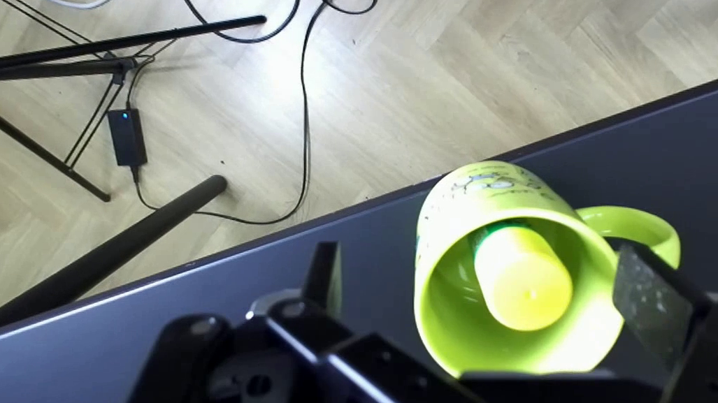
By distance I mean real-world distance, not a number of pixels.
Between the spot at pixel (x=706, y=91) and the spot at pixel (x=203, y=66), what's the distance? Tell me briefly.
=> I get 0.961 m.
Work out how far the spot at pixel (x=339, y=357) is from the camera's viewpoint. Tell me briefly.
=> The spot at pixel (x=339, y=357) sits about 0.092 m away.
how far is the spot at pixel (x=394, y=63) from the yellow mug near (x=463, y=208) in real life
Tell me briefly.
=> I'd say 0.837 m.
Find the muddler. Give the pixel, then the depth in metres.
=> I can't spot any muddler.
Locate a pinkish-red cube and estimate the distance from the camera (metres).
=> I'd need a view that shows the pinkish-red cube, and this one doesn't.
Where in the image do you see a handle, and how far from the camera (in metres)?
=> (x=635, y=221), 0.246 m
